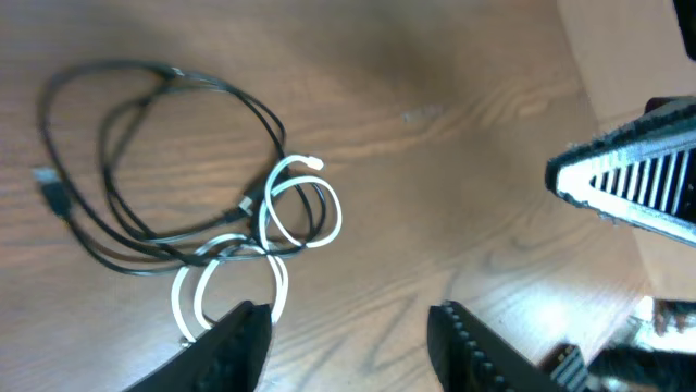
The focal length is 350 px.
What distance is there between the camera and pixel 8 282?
0.867 ft

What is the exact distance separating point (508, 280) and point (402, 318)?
0.691 feet

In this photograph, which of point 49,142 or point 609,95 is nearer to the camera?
point 49,142

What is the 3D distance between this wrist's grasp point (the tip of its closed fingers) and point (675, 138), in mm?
163

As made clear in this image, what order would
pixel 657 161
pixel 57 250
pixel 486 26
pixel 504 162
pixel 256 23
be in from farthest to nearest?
pixel 486 26 → pixel 504 162 → pixel 256 23 → pixel 57 250 → pixel 657 161

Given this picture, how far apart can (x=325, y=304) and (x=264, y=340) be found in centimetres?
29.9

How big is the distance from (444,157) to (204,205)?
33.6 cm

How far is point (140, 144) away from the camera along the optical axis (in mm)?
323

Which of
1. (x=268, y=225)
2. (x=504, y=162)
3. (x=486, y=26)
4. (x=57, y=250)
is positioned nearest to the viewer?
(x=57, y=250)

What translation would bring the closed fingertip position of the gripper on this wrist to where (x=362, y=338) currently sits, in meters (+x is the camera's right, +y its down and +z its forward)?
(0.015, 0.128, 0.309)

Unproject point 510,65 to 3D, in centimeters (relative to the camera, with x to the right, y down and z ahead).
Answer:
(29.3, -23.9, 64.2)

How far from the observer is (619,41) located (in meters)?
0.70

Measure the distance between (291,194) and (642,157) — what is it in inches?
11.95

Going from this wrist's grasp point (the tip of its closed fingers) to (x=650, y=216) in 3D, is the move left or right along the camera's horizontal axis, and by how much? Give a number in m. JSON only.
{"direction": "right", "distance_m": 0.141}

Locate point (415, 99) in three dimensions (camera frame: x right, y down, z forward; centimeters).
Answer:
(9.4, -13.9, 50.7)

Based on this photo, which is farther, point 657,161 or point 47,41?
point 47,41

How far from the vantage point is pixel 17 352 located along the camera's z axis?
0.856 ft

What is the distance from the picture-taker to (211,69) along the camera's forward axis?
1.203ft

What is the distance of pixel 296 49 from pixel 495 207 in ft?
1.24

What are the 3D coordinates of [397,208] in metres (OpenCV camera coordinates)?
(0.061, 0.015, 0.460)

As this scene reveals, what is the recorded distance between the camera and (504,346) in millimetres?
68

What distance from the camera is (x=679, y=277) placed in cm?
74.1

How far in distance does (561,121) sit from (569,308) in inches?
14.12

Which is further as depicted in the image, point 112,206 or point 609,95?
point 609,95

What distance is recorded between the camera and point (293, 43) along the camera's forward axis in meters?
0.42

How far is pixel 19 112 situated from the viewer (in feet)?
0.93

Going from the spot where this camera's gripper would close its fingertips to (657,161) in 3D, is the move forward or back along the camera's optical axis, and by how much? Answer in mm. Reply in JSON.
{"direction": "forward", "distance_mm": 65}
